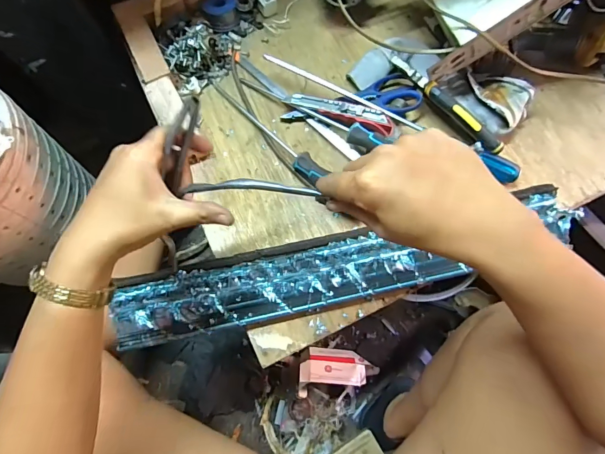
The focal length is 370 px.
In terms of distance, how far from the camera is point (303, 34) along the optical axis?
609mm

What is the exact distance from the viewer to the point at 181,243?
82.2cm

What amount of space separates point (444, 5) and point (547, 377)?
1.484 ft

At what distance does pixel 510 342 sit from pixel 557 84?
0.443m

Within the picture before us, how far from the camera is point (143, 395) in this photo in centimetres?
50.1

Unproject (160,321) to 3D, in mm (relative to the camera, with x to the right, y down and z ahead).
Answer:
(-170, 113, 437)

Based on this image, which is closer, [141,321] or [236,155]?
[141,321]

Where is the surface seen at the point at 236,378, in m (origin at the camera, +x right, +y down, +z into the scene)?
(-0.133, 0.304, 0.738)

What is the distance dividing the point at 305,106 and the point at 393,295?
0.952 ft

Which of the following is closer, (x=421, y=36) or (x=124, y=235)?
(x=124, y=235)

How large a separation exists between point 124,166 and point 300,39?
433 millimetres

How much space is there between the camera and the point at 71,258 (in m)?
0.272

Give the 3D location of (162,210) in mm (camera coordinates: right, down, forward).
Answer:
(-111, -13, 292)

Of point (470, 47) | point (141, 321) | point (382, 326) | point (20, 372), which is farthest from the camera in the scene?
point (382, 326)

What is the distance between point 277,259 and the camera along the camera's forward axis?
44.9 cm

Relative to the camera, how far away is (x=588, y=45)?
53.1 centimetres

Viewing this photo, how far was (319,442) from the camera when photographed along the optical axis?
0.686m

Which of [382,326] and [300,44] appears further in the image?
[382,326]

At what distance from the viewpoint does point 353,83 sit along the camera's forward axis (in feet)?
1.824

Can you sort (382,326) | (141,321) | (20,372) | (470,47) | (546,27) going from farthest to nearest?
1. (382,326)
2. (546,27)
3. (470,47)
4. (141,321)
5. (20,372)

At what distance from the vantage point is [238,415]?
72.5 cm

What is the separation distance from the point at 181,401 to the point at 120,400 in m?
0.284

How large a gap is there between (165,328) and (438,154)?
0.362m
